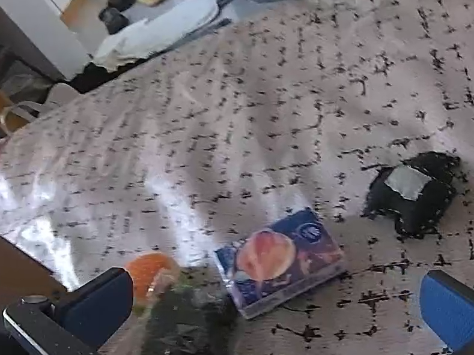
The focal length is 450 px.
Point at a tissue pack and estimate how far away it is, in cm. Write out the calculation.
Location: (280, 261)
Edges: (227, 288), (331, 236)
Apparent size = √((331 - 227)² + (288 - 236)²) = 116 px
Real size ≈ 6.9 cm
Depth = focal length · real size / apparent size = 450 · 6.9 / 116 = 26.8 cm
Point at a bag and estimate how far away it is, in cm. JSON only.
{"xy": [190, 330], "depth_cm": 24.7}
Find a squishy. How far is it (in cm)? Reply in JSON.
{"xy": [148, 270], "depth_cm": 30.5}
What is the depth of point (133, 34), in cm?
181.3
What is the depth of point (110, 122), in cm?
52.3
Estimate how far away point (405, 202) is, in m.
0.256
